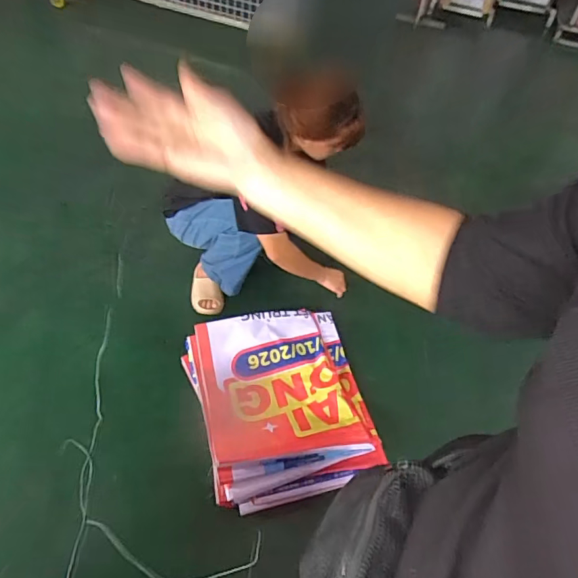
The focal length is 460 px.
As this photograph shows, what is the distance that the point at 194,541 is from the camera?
1091 millimetres

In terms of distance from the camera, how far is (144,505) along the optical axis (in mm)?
1119

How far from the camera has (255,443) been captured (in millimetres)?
1158

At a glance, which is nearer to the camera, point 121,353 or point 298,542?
point 298,542

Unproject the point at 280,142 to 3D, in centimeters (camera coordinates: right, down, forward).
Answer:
(-2.5, -40.9, 129.5)

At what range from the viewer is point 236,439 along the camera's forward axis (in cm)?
116.5

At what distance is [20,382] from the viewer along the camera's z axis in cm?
128.0

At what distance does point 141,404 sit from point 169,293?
38.8cm

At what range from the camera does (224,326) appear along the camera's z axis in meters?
1.375

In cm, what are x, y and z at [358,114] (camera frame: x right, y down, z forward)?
(18.0, -44.9, 119.2)

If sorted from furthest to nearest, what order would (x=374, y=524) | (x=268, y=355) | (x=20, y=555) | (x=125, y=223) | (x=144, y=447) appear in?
1. (x=125, y=223)
2. (x=268, y=355)
3. (x=144, y=447)
4. (x=20, y=555)
5. (x=374, y=524)

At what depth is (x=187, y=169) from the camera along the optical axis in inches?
16.13

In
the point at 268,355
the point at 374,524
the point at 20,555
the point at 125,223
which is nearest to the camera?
the point at 374,524

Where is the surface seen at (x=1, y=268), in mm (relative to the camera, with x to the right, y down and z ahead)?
(-1041, -73, 1677)

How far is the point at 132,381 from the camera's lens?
53.18 inches

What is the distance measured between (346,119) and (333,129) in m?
0.042

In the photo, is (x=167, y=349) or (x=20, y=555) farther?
(x=167, y=349)

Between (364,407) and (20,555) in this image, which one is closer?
(20,555)

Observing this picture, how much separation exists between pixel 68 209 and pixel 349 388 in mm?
1313

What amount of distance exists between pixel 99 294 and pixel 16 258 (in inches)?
17.29

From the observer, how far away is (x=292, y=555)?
3.698ft

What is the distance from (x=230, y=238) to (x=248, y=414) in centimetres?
50.3

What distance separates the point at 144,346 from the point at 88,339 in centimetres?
17.6
